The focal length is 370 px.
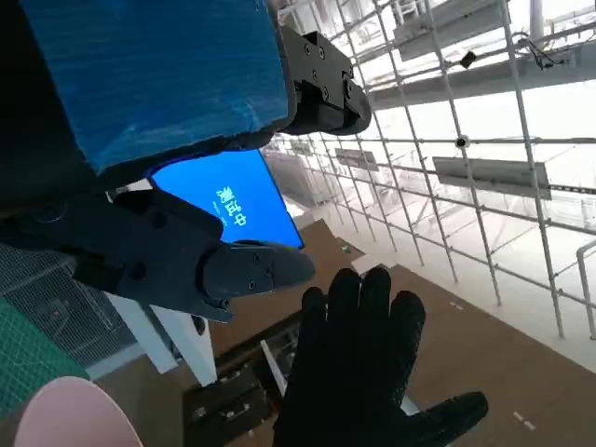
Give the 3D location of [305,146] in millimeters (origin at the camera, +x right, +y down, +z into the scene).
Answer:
(137, -1185, 5470)

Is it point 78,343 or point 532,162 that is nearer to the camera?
point 78,343

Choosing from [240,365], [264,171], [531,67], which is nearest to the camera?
[264,171]

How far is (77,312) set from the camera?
1316mm

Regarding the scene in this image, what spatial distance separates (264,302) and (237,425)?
1046 millimetres

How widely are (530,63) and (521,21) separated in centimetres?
25.5

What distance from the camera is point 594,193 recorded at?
8.188 feet

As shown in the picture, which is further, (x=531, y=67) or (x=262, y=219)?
(x=531, y=67)

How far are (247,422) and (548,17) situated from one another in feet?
11.078

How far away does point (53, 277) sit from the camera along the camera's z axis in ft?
4.112

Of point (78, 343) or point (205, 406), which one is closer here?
point (78, 343)

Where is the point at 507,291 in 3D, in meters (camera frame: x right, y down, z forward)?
(1.853, 0.580, 3.180)

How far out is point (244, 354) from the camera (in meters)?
3.302

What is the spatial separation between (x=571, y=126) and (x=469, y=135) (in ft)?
2.852

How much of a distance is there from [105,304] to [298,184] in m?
4.462

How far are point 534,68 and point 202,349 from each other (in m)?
2.463

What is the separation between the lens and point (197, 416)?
297.3cm

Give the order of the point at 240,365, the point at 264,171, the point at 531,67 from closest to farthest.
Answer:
the point at 264,171 < the point at 531,67 < the point at 240,365

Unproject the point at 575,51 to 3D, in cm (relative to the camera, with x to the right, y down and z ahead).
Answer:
(151.4, -94.8, 196.9)

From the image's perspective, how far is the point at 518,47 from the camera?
2259mm

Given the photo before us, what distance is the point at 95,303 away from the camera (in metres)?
1.322

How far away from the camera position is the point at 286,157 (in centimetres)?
551.8

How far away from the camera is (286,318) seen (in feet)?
10.939
